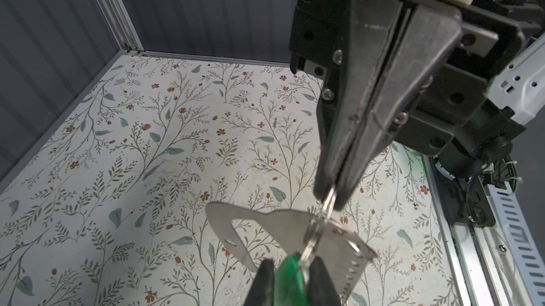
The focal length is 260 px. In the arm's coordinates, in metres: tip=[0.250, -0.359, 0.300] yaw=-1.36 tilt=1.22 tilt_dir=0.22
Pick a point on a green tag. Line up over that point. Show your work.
Green tag: pixel (290, 292)
Going straight down, the gripper lands at: (287, 274)
Gap right in the picture ≈ 0.001 m
Gap up in the picture ≈ -0.006 m
Picture right, in the arm's axes = (cos(yaw), sin(yaw)) = (cos(-1.36), sin(-1.36)) = (0.209, -0.978)
Picture up, in the arm's axes = (-sin(yaw), cos(yaw)) = (0.978, 0.209)
Move = gap right × picture right + gap up × picture up = 0.001 × (0.209, -0.978) + (-0.006) × (0.978, 0.209) = (-0.006, -0.002) m
New position = tip + move = (0.250, -0.359) + (-0.006, -0.002) = (0.244, -0.361) m
Length of the move = √((-0.006)² + (-0.002)²) = 0.006 m
Lined up before the move (within 0.02 m)? 0.006 < 0.02, so yes
